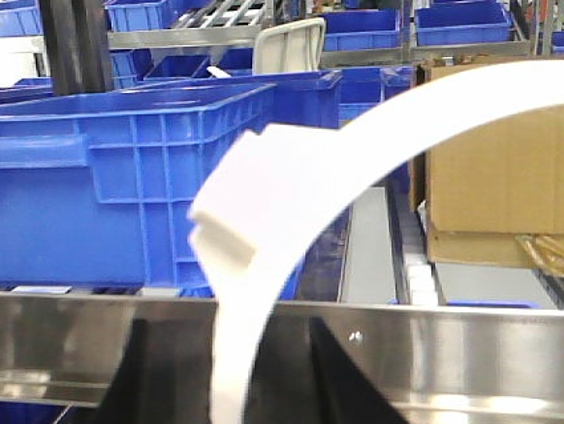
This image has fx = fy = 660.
[request] Give the depth of pixel [267, 386] relative to the camera. (in cm)
[reply] Approximately 9.7 cm.
[request] If I'm looking through this camera, how far away is pixel [496, 141]? (in cm)
[reply] Approximately 65.3 cm.
[request] What distance is there between pixel [496, 141] and pixel [104, 150]? (in cm)
[reply] Approximately 37.5 cm.
[request] Depth estimate for pixel [315, 278], please. (in cm)
[reply] Approximately 67.1 cm.
[request] What depth would a depth sensor at the camera report for pixel [17, 271]? (in cm)
[reply] Approximately 61.3 cm.
